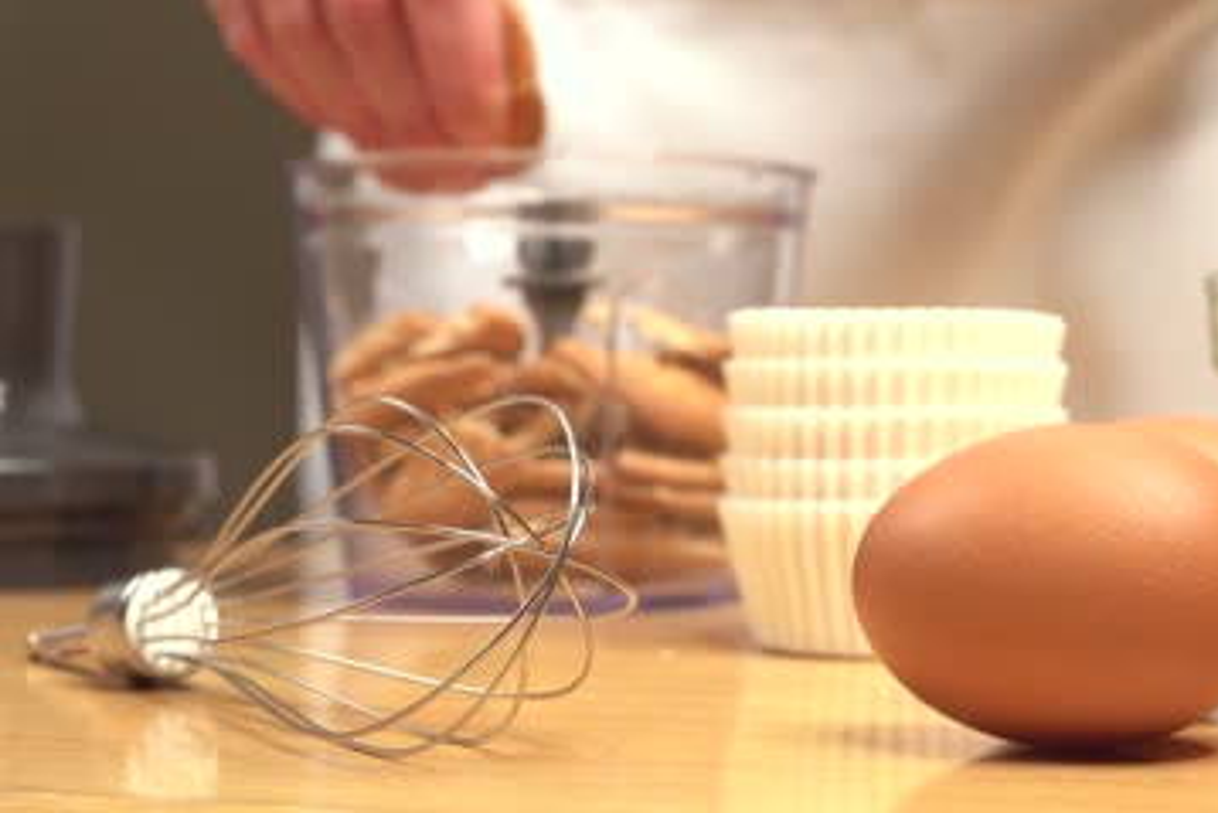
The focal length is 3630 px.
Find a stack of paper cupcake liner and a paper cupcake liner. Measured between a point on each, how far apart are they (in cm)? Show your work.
Stack of paper cupcake liner: at (859, 440), depth ≈ 64.5 cm
Paper cupcake liner: at (896, 382), depth ≈ 64.7 cm
Difference in the image plane ≈ 1.2 cm
Depth difference = 64.7 − 64.5 = 0.2 cm
Total distance = √(difference in the image plane² + depth difference²) = √(1.2² + 0.2²) = 1.2 cm
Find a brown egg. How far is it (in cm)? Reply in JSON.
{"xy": [1073, 586], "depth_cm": 51.2}
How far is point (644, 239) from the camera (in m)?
0.725
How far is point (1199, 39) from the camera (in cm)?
91.2
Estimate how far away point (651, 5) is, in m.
0.950
